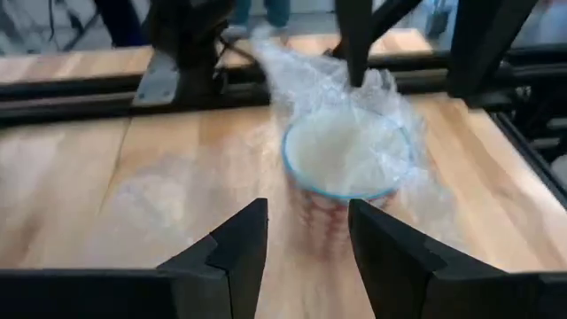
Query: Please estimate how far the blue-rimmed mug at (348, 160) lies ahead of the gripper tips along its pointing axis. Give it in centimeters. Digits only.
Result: 8.5
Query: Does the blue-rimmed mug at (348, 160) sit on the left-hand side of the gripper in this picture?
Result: no
